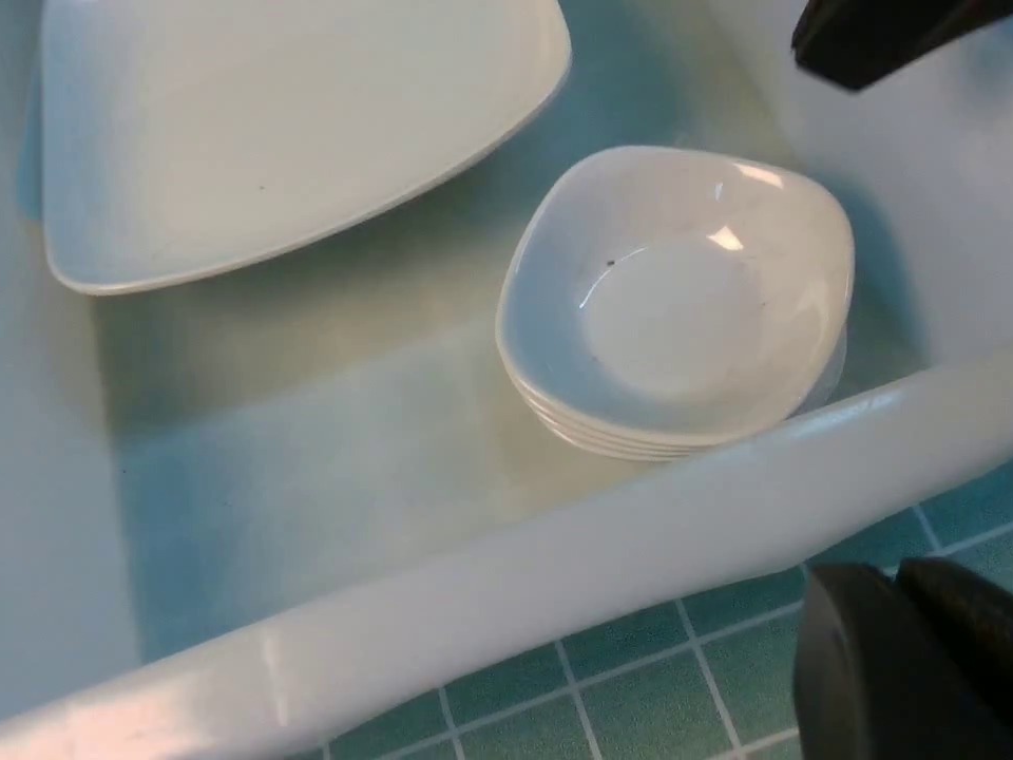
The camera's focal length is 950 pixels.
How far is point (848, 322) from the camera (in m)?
0.392
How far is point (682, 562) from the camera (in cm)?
22.8
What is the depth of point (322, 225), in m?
0.394
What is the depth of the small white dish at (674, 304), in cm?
35.7
